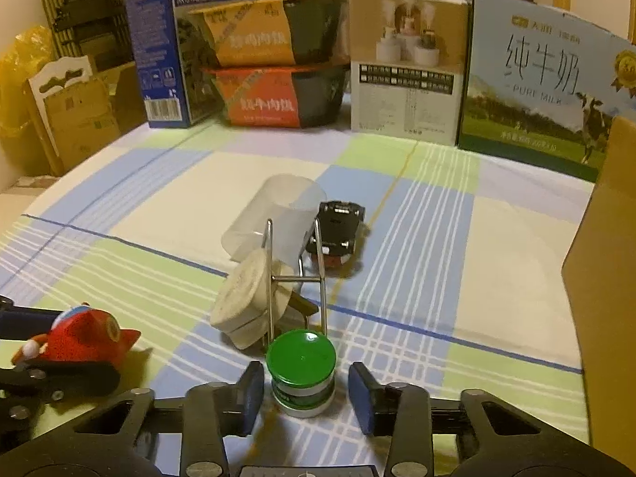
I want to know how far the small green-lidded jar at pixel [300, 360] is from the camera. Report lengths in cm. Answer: 14.7 cm
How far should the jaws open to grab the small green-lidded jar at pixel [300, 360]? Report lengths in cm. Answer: 2.6 cm
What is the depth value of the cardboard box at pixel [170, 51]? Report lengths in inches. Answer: 14.6 in
